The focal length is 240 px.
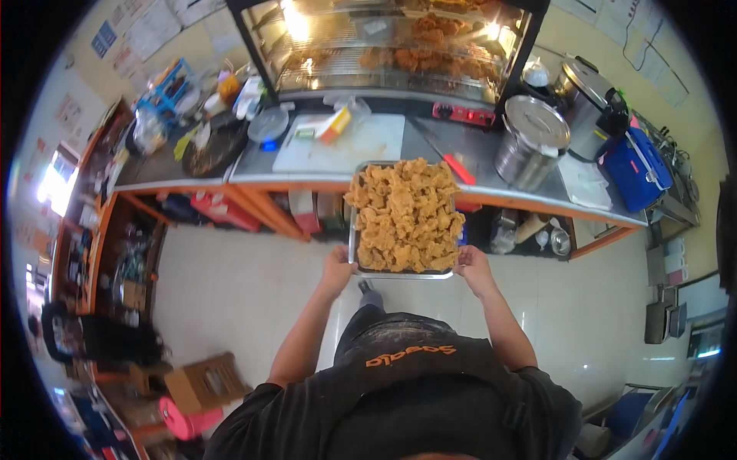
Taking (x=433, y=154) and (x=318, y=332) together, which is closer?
(x=318, y=332)

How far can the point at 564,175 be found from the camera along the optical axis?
0.693 meters

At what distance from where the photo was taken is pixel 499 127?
773 mm

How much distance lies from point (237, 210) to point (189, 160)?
41.7cm

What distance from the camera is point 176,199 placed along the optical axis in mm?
1357

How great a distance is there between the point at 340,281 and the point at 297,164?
48.2cm

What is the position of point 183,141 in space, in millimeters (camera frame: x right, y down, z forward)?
(-1011, -481, 867)

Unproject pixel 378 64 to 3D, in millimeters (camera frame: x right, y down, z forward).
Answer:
(13, -596, 682)

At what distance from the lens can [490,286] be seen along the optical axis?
0.444 metres

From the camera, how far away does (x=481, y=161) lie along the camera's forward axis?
755 millimetres

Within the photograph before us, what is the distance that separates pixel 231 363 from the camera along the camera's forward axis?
1302 millimetres

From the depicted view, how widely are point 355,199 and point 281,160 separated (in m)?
0.406

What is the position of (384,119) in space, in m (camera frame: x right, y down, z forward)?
(0.033, -0.413, 0.785)

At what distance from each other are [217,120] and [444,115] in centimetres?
99.4

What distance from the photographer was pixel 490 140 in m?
0.788

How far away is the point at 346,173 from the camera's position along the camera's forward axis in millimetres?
758

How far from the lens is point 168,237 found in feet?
5.652

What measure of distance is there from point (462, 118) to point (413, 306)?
109.8 cm

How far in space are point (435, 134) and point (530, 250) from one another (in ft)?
3.643

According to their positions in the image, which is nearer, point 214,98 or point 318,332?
point 318,332
